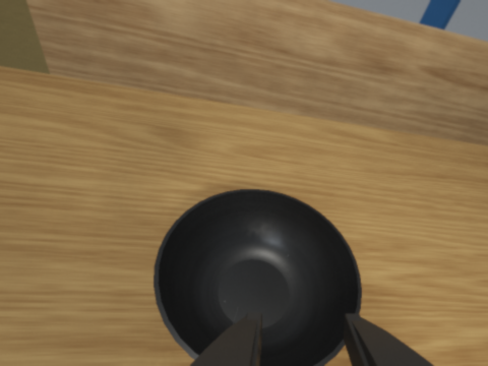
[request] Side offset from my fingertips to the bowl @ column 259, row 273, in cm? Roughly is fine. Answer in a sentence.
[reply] The side-to-side move that centers the gripper on the bowl @ column 259, row 273 is 3 cm left.
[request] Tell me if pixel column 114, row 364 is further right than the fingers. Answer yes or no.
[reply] no
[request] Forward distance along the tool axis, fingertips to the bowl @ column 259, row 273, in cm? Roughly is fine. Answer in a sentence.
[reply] In the pointing direction, the distance still to close between the jaws and the bowl @ column 259, row 273 is 14 cm.
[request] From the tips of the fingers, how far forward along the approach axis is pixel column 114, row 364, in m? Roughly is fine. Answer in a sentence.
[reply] The gripper's remaining advance to be level with pixel column 114, row 364 is 0.07 m.
